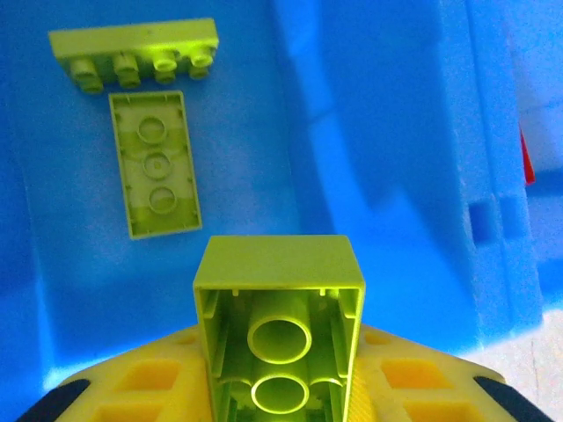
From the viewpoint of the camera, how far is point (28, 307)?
5.53 inches

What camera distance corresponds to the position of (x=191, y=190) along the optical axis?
16.7 centimetres

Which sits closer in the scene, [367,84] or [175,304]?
[367,84]

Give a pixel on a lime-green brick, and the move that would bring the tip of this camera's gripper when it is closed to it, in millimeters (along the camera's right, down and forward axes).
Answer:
(279, 300), offset (0, -16, -17)

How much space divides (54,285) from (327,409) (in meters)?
0.132

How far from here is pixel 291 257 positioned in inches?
2.96

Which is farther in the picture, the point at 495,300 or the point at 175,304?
the point at 175,304

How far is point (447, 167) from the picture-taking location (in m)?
0.089

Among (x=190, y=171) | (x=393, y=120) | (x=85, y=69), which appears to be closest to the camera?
(x=393, y=120)

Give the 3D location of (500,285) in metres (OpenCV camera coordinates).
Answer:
(0.058, 0.019, 0.088)

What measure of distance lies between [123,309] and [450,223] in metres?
0.144

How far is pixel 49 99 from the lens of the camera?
155 mm

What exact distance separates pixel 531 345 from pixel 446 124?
0.779 ft

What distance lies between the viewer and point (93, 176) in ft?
0.525

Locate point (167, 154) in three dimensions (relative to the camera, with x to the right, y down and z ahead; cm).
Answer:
(-5.1, -2.7, 16.2)

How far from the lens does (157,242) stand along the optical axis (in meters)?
0.168

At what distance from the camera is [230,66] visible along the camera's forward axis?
18.0 centimetres

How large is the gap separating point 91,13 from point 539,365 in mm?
351
